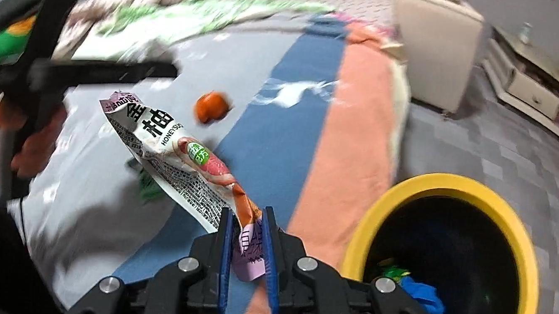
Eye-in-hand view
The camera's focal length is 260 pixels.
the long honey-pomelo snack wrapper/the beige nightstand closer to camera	The long honey-pomelo snack wrapper
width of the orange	55mm
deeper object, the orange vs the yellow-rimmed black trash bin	The orange
